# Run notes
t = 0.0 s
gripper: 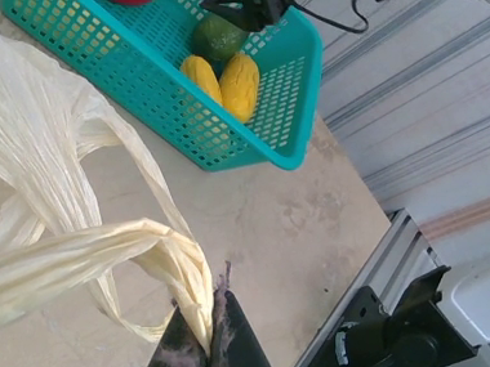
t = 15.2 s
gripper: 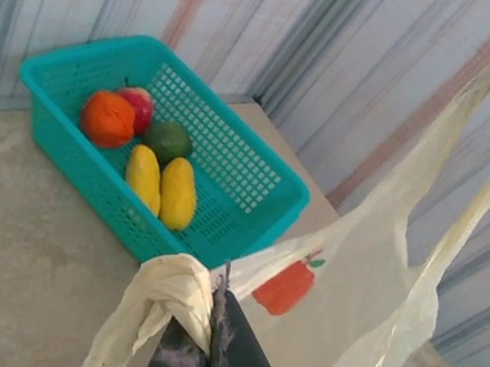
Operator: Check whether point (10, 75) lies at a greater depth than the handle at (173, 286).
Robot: yes
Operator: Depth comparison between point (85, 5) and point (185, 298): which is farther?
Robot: point (85, 5)
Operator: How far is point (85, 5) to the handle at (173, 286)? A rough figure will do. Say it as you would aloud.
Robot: six hundred thirty millimetres
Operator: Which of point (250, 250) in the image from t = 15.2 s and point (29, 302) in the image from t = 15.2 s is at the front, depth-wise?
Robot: point (29, 302) in the image from t = 15.2 s
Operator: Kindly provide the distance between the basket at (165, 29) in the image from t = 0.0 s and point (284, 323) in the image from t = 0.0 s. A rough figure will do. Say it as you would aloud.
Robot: three hundred seventy millimetres
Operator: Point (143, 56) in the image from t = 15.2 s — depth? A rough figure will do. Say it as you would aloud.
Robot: seven hundred forty-seven millimetres
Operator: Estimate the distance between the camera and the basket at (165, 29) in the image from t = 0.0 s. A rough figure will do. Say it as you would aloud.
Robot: six hundred five millimetres
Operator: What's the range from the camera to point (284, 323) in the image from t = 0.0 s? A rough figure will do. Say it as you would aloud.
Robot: five hundred forty-seven millimetres
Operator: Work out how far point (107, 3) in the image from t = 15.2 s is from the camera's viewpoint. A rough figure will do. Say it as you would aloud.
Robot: six hundred fifty-two millimetres
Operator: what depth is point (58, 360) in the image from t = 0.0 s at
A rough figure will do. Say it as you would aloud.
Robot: three hundred seventy millimetres
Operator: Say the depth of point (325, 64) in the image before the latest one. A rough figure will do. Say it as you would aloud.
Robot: eight hundred four millimetres
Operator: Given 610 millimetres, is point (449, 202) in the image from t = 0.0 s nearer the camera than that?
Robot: no
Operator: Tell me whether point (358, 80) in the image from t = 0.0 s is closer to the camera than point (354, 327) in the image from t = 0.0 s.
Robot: no
